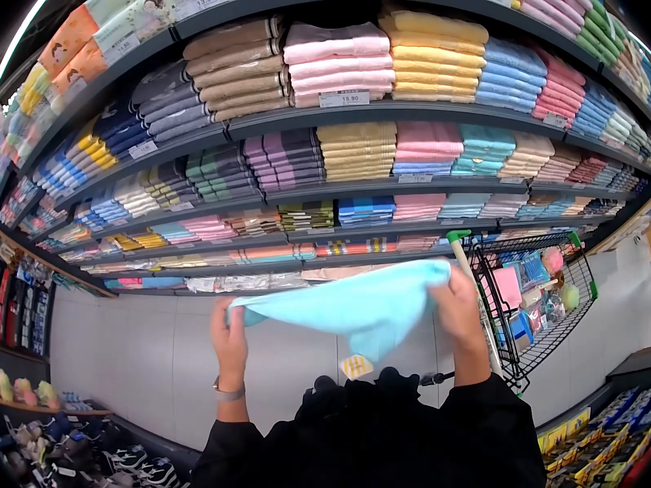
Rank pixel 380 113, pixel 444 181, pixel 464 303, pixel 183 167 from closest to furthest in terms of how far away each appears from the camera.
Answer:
pixel 464 303 < pixel 380 113 < pixel 183 167 < pixel 444 181

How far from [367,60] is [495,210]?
2.695ft

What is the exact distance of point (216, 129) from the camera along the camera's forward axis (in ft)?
1.640

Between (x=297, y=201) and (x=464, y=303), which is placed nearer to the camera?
(x=464, y=303)

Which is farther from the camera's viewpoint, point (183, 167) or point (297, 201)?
point (297, 201)

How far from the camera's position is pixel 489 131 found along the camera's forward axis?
1.791 feet

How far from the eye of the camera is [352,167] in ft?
2.178

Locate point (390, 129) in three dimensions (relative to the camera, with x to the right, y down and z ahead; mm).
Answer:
(155, -273, 540)

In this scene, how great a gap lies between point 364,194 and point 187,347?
5.796 feet

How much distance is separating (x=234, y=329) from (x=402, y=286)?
0.249 metres

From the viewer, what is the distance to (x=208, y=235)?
3.254 ft

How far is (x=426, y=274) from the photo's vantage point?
25.2cm

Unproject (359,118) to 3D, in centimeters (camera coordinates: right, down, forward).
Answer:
(7.8, -28.8, 52.0)

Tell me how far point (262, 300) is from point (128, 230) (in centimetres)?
101.6

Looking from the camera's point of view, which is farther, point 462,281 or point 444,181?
point 444,181

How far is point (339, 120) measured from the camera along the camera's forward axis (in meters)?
0.527

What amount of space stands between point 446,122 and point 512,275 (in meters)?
0.729

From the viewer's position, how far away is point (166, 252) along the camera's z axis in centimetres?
116.3

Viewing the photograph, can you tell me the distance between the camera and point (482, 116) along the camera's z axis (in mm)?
546

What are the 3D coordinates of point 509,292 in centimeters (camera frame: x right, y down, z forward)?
(80.5, 20.2, 86.4)

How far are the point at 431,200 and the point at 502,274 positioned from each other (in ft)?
1.656

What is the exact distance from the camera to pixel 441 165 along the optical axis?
661 mm

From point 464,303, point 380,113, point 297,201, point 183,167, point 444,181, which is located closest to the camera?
point 464,303
